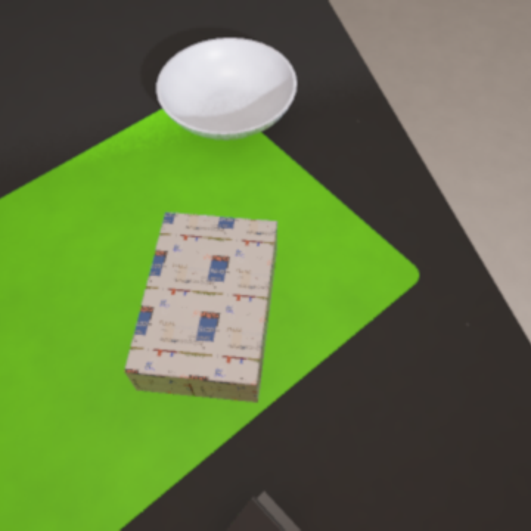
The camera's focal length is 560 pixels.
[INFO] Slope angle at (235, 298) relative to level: 0 deg
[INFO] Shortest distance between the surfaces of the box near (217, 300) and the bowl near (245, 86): 11.3 cm
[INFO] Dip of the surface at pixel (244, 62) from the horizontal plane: 47 deg
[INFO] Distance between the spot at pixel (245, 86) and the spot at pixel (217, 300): 32.7 cm
